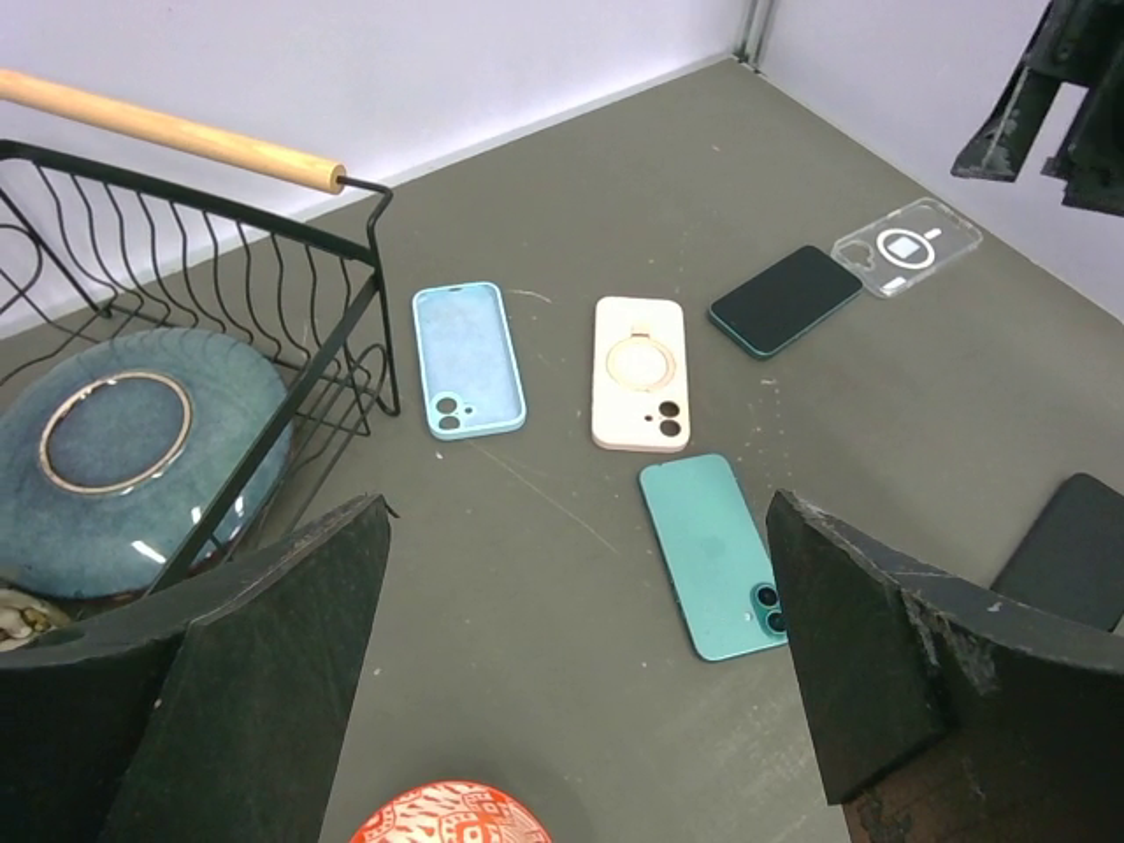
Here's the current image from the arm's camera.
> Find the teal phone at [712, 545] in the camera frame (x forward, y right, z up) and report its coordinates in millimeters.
(481, 99, -86)
